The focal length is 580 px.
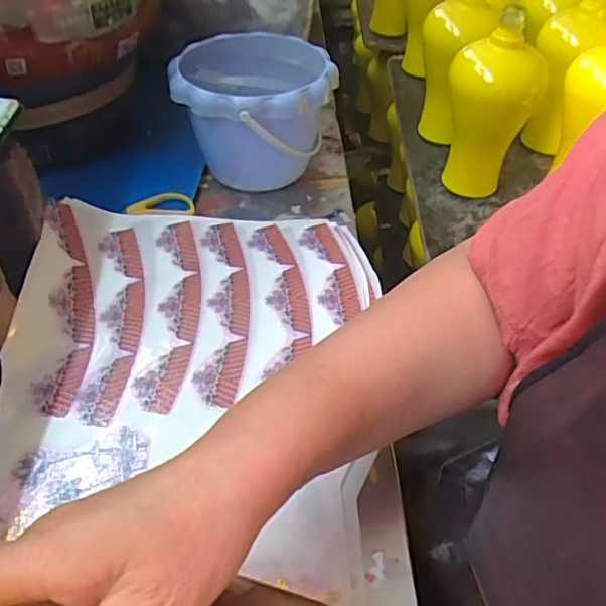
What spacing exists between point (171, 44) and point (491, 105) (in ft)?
1.37

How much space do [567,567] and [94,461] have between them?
11.11 inches

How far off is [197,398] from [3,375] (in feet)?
0.45

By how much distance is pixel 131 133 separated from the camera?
660 millimetres

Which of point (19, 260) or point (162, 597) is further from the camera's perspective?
point (19, 260)

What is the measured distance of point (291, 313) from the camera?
1.572 feet

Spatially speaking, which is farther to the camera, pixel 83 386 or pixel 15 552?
pixel 83 386

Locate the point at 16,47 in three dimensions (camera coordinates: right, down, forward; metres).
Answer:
(-0.226, -0.201, 0.461)

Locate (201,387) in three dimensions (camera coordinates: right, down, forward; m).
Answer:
(-0.073, 0.060, 0.421)

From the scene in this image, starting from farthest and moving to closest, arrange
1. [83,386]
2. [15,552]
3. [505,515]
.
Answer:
1. [83,386]
2. [505,515]
3. [15,552]

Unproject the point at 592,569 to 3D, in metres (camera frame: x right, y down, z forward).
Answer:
(0.099, 0.091, 0.201)

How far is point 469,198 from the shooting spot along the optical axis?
740mm

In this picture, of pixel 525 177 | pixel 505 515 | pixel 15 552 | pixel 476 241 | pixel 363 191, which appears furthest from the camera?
pixel 363 191

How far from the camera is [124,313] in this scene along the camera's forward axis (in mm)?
476

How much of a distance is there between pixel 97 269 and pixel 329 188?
0.840 ft

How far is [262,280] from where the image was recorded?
19.90 inches

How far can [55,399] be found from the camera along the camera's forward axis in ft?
1.35

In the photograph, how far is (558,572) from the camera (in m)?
0.21

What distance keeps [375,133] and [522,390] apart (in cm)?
123.4

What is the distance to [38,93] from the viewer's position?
1.681 ft

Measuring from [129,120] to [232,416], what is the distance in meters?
0.47

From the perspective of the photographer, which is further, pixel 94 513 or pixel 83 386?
pixel 83 386

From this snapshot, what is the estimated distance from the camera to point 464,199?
0.74m
